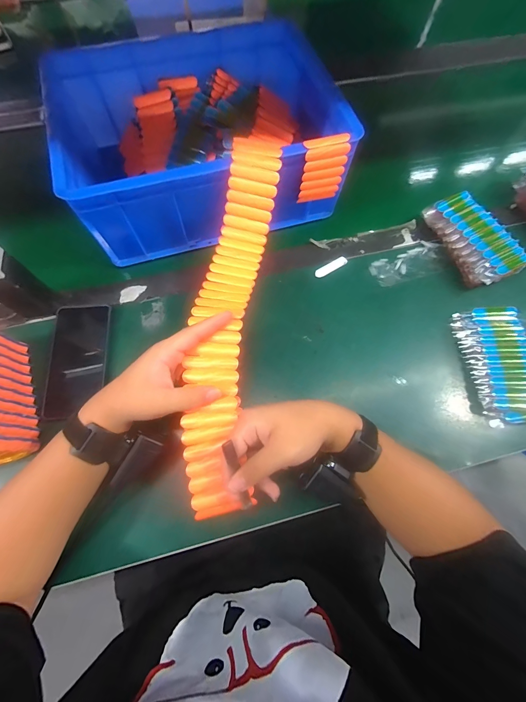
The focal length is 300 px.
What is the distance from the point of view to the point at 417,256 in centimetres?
50.1

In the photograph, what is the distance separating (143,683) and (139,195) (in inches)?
22.07

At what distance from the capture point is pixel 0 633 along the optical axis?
27.0 centimetres

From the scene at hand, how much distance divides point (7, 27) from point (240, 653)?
1.456m

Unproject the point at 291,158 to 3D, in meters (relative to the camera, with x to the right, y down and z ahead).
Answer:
(0.038, -0.255, 0.391)

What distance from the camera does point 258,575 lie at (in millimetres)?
432

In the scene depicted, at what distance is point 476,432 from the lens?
0.409 meters

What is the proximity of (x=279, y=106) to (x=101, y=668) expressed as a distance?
0.857m

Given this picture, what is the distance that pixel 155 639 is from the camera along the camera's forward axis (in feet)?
1.199

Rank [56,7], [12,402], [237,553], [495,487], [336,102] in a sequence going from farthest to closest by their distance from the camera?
[56,7] > [495,487] > [237,553] > [336,102] > [12,402]

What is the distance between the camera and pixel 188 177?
0.378 meters

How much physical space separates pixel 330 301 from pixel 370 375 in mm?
131

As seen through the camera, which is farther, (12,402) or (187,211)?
(187,211)

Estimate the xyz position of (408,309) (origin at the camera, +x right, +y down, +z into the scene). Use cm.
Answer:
(23.0, -6.6, 46.8)

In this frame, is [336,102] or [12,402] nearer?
[12,402]

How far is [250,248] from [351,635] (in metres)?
0.449

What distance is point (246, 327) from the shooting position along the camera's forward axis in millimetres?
464

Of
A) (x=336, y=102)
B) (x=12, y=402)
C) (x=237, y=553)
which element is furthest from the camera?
(x=237, y=553)

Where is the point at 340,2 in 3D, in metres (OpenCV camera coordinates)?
(0.236, -1.062, 0.900)

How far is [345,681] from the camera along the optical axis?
233mm

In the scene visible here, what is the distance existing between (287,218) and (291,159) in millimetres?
110

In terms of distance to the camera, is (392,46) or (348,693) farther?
(392,46)

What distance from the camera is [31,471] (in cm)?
30.6
